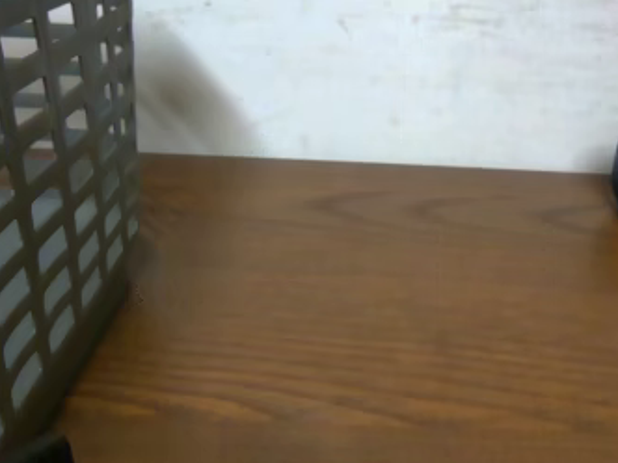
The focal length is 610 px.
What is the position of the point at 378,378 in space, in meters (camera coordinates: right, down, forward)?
(0.041, 0.085, 0.345)

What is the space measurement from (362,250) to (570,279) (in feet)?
0.52

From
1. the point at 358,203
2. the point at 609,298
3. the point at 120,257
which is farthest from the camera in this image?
the point at 358,203

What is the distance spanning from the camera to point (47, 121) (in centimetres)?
26.6

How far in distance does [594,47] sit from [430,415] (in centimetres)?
40.0

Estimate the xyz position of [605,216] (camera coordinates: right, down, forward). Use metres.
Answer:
(0.264, -0.014, 0.516)

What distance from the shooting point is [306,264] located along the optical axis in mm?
451

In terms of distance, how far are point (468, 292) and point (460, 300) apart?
0.01 metres

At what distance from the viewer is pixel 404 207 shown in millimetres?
532

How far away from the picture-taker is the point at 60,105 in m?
0.28

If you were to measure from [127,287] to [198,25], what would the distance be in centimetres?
27.0

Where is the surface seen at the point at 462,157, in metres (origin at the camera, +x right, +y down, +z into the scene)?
(0.156, -0.075, 0.606)

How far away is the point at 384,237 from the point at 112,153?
0.22m

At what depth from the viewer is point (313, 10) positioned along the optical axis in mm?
554

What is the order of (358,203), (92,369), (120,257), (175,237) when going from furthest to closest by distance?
(358,203)
(175,237)
(120,257)
(92,369)

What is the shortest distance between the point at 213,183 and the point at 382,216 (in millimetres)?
165

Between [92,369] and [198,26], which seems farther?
[198,26]

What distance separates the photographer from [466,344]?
0.37 m

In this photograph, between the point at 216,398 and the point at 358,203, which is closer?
the point at 216,398

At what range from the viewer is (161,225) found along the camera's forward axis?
19.87 inches

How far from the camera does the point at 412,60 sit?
565mm

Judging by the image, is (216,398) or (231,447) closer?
(231,447)

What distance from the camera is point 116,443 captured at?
1.011 feet
